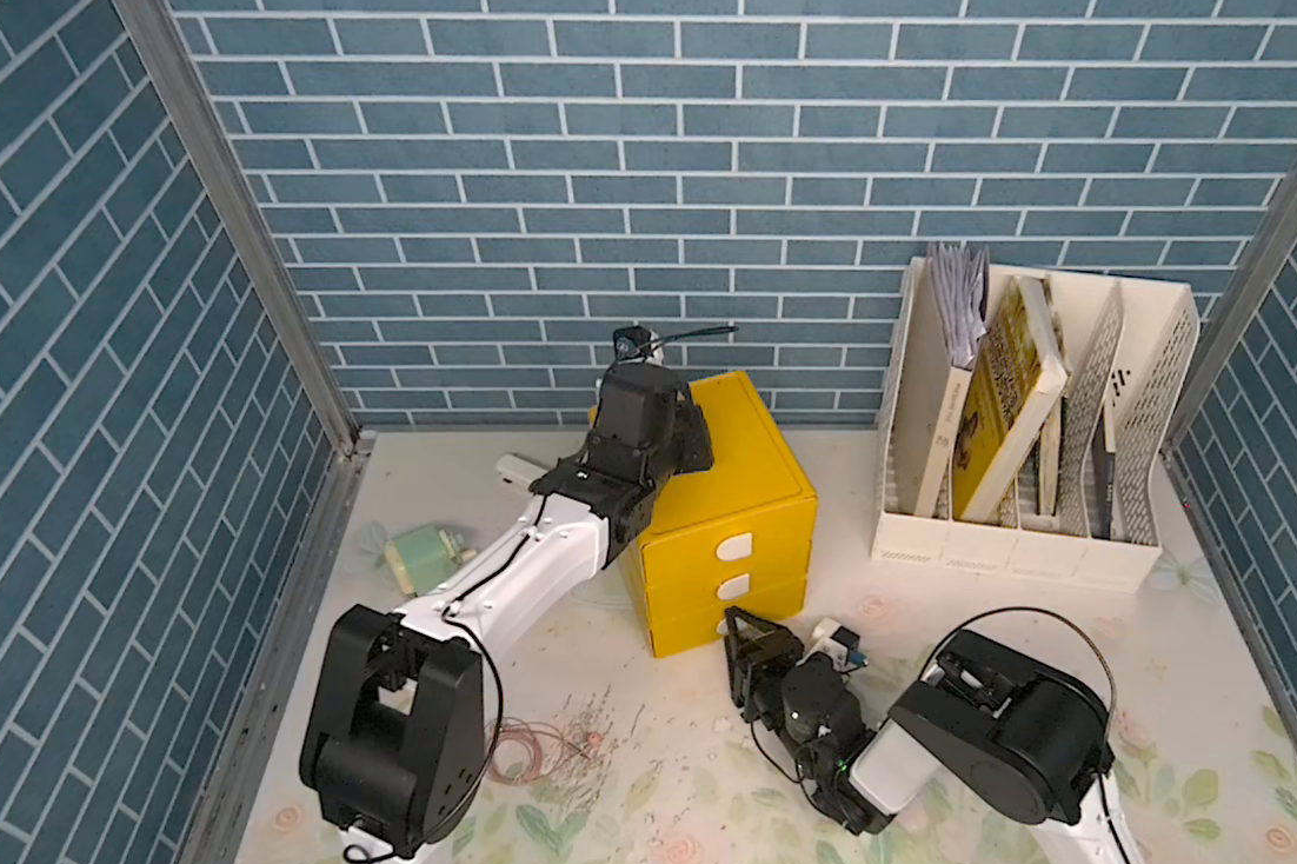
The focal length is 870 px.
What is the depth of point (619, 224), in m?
1.029
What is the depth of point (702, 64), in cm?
88.2
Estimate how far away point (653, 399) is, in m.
0.714
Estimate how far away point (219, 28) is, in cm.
85.7
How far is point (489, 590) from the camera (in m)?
0.560
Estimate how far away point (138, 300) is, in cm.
83.4
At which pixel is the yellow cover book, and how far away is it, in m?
(1016, 376), 0.979 m
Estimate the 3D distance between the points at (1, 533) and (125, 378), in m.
0.202
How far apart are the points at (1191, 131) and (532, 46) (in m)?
0.703
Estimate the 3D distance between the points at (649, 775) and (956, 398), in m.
0.505
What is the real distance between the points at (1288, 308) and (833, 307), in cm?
53.6
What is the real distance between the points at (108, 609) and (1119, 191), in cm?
113.5
